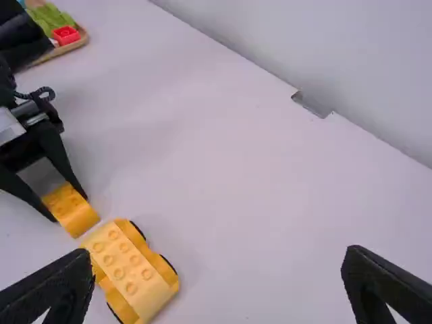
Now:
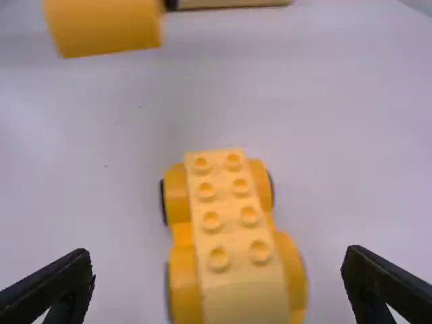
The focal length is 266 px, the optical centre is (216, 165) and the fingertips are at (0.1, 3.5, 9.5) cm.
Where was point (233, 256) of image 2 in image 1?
[136, 283]
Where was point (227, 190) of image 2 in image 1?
[118, 252]
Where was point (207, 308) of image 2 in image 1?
[135, 310]
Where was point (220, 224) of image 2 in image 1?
[123, 272]
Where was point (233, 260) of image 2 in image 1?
[137, 284]
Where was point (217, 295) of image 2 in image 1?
[137, 303]
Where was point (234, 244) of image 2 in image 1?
[134, 277]
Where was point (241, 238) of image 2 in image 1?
[136, 272]
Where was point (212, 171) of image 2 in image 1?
[105, 246]
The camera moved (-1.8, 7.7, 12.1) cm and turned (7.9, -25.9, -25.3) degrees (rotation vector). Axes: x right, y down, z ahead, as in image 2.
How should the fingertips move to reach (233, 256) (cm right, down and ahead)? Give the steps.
Same point in image 1: (136, 283)
Lens distortion: small
Without the rotation = (136, 283) rotated by (-7.9, 25.9, 25.3) degrees = (204, 298)
Disparity in y = 298 - 256 = 42 px
Pixels from centre = 298 - 165 = 133 px
Depth = (focal length × move down - pixels from centre × move ahead) / disparity = (266 × 7.7 - 133 × 12.1) / 42 = (2048.2 - 1609.3) / 42 = 438.9 / 42 = 10.4 cm
Right of the camera = (x - centre x) × depth / focal length = (233 - 216) × 10.4 / 266 = 0.7 cm
Down from the camera = (y - centre y) × depth / focal length = (256 - 165) × 10.4 / 266 = 3.6 cm
Offset = (right, down, depth) - fingertips = (0.7, 3.6, 10.4) - (0.1, 3.5, 9.5) = (0.6, 0.1, 0.9) cm
Would closing now pinch that exact spot? maybe
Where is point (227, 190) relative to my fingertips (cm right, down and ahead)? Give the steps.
Same point in image 1: (118, 252)
Lens distortion: small
Without the rotation = (118, 252) rotated by (-7.9, 25.9, 25.3) degrees = (203, 261)
Disparity in y = 261 - 190 = 71 px
Pixels from centre = 261 - 165 = 96 px
Depth = (focal length × move down - pixels from centre × move ahead) / disparity = (266 × 7.7 - 96 × 12.1) / 71 = (2048.2 - 1161.6) / 71 = 886.6 / 71 = 12.5 cm
Right of the camera = (x - centre x) × depth / focal length = (227 - 216) × 12.5 / 266 = 0.5 cm
Down from the camera = (y - centre y) × depth / focal length = (190 - 165) × 12.5 / 266 = 1.2 cm
Offset = (right, down, depth) - fingertips = (0.5, 1.2, 12.5) - (0.1, 3.5, 9.5) = (0.4, -2.3, 3.0) cm
Would closing now pinch that exact spot? no
